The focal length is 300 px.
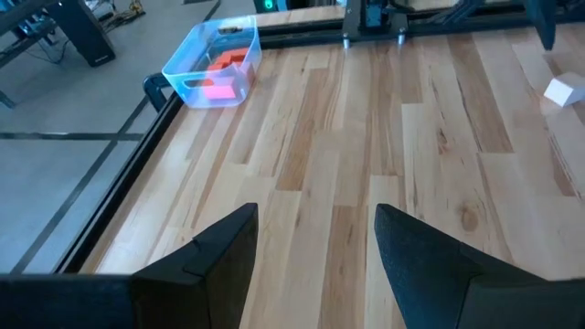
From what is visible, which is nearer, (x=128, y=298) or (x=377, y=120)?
(x=128, y=298)

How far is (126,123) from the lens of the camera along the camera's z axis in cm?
220.7

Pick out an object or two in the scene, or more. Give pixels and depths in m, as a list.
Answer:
- tan block [564, 90]: 0.395 m

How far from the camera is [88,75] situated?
2.872 meters

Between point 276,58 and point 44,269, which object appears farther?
point 44,269

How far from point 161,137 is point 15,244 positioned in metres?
1.798

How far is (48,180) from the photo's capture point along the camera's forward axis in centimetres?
195.5

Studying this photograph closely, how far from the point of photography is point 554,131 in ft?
1.249

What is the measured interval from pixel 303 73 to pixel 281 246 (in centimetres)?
35.6

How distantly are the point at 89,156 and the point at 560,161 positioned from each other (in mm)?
2421

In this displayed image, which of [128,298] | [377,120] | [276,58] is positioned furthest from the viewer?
[276,58]

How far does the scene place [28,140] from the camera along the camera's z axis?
2323 millimetres

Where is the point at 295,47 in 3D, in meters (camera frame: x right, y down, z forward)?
(0.003, -0.263, 0.646)

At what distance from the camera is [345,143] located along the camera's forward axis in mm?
437

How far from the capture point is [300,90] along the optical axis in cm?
54.1

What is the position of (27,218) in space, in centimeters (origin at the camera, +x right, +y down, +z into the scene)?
(-159.8, 31.0, 175.5)

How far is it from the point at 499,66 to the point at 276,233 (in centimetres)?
45.1

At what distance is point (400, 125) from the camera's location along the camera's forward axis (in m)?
0.439
